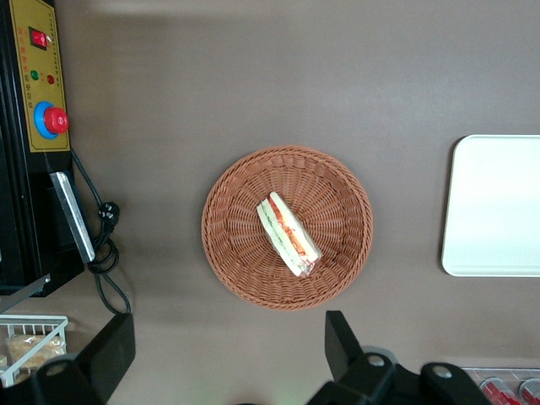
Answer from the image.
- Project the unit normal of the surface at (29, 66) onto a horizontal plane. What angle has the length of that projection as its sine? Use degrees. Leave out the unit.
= 88
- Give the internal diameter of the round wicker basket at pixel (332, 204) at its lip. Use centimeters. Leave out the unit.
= 28
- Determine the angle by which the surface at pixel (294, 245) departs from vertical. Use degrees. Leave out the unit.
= 51
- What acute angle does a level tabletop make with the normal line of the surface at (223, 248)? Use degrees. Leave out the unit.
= 37
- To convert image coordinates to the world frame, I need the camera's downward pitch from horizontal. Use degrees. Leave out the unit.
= 79
